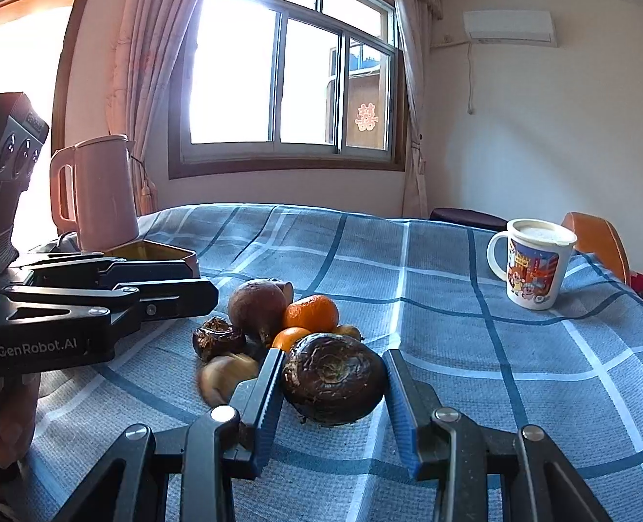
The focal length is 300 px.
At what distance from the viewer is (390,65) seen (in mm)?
1990

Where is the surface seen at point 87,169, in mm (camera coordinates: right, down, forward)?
(-436, -178, 411)

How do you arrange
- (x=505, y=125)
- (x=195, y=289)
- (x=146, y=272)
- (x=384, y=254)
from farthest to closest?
(x=505, y=125) → (x=384, y=254) → (x=146, y=272) → (x=195, y=289)

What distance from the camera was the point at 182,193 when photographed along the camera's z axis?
1.225m

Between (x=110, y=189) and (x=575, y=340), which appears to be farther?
(x=110, y=189)

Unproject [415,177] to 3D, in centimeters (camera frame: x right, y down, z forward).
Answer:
(76.7, -69.5, 230.2)

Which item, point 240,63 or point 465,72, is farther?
point 465,72

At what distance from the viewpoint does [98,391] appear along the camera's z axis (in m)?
0.161

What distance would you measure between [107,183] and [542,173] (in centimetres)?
251.0

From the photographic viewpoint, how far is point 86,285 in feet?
0.445

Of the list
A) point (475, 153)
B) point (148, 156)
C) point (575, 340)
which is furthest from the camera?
point (475, 153)

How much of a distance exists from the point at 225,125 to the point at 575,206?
2398 mm

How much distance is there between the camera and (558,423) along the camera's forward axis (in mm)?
136

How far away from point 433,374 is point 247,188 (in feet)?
4.624

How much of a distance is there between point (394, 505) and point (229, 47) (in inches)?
68.54

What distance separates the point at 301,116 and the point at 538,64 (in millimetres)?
1912

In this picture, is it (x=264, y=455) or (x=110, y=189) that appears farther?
(x=110, y=189)

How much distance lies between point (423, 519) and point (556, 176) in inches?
96.50

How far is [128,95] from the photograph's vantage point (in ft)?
2.762

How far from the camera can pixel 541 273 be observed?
0.279m

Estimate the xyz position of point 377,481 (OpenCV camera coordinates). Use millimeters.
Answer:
(27, 110, 117)

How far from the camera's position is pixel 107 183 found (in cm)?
44.4

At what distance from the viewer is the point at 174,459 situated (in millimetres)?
60
